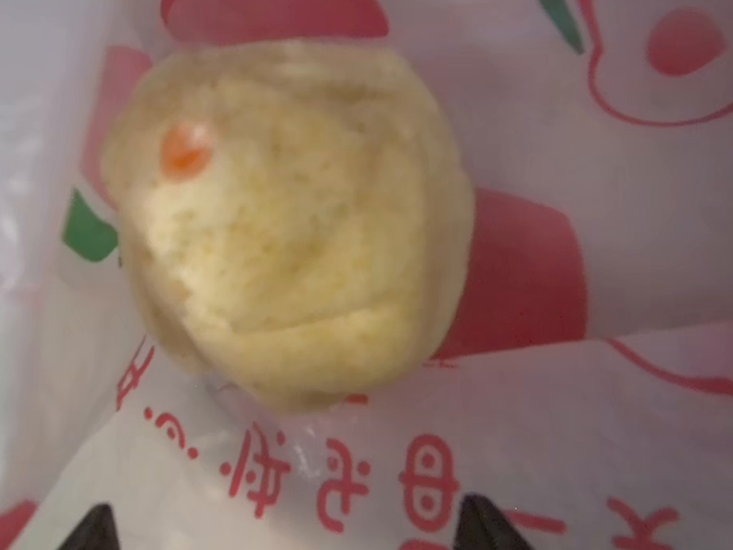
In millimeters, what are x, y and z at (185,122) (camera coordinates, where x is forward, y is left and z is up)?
(70, 25, 20)

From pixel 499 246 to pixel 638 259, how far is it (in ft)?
0.102

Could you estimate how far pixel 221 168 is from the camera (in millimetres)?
71

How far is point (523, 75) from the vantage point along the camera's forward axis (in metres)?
0.138

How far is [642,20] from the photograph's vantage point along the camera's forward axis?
13.6 cm

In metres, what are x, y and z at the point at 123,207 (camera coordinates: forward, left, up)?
(0.075, 0.036, 0.009)

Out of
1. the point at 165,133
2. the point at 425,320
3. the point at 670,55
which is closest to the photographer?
the point at 165,133

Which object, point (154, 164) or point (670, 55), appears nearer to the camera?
point (154, 164)

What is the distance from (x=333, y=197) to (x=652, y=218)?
94mm

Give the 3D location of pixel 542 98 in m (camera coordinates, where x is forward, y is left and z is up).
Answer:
(0.138, -0.042, 0.041)

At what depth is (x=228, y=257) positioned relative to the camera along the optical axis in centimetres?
7.3

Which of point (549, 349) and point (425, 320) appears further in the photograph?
point (549, 349)

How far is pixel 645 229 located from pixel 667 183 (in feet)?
0.037

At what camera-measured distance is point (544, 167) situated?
0.139m

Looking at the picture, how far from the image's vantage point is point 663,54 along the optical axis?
5.38 inches

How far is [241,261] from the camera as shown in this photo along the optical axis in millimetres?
74

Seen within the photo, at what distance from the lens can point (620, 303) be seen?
13.9 centimetres

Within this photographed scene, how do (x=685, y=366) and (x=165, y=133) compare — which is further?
(x=685, y=366)

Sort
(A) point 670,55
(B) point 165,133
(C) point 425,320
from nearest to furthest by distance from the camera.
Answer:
(B) point 165,133
(C) point 425,320
(A) point 670,55

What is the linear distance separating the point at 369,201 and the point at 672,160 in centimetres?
9.3

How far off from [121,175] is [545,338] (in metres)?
0.106

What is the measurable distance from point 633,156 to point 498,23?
4.4 cm

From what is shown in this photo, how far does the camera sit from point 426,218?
8.6 cm
